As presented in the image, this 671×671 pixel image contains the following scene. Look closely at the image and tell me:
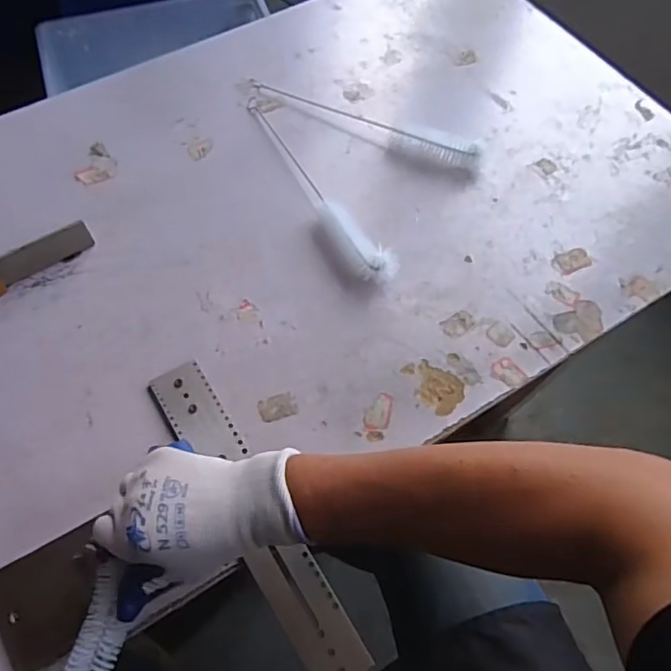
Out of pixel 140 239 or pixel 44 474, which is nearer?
pixel 44 474

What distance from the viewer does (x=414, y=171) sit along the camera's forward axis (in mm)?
679

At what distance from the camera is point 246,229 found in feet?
2.03

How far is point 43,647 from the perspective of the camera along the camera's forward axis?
1.298 feet

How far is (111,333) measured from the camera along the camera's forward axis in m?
0.54

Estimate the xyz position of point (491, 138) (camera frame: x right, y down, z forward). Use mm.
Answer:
(178, -233, 711)

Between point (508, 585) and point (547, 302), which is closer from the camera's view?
point (508, 585)

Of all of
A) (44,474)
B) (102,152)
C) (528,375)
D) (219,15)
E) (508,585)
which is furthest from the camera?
(219,15)

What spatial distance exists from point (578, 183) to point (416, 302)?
27.0cm

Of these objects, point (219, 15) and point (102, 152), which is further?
point (219, 15)

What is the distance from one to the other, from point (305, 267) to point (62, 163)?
1.026 feet

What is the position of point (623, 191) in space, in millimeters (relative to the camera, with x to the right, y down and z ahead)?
(329, -166, 713)

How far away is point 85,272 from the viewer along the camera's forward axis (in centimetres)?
56.6

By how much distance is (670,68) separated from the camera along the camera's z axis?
5.147ft

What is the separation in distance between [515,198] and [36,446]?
0.57 m

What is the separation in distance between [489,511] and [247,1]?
66.14 inches

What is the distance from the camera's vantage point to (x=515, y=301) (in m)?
0.62

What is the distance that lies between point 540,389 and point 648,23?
99.7 centimetres

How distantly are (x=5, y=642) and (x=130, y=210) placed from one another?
17.20 inches

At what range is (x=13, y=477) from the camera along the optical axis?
45.6cm

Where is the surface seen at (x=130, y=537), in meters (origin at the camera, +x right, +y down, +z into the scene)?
(-0.138, 0.135, 0.356)

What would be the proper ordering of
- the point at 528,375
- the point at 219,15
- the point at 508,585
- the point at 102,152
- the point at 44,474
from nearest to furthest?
the point at 44,474 → the point at 508,585 → the point at 528,375 → the point at 102,152 → the point at 219,15

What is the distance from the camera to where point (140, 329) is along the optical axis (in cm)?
54.1
